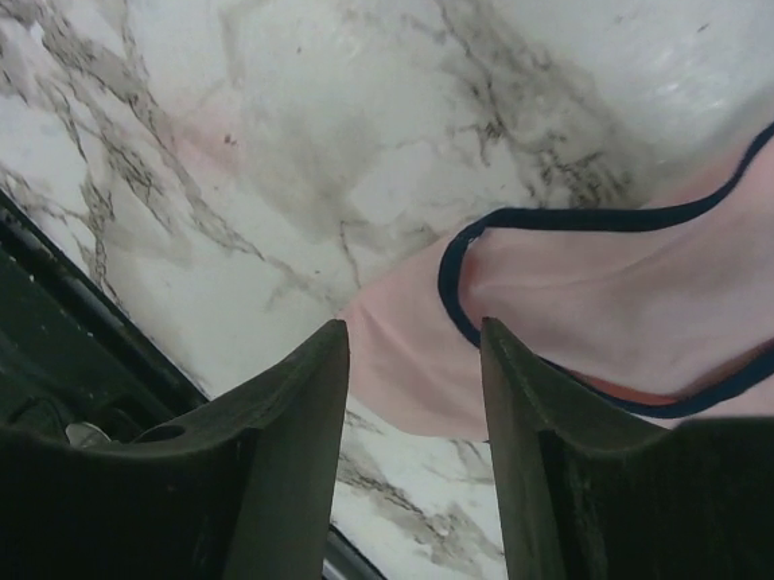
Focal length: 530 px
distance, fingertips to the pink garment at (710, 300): 109 mm.
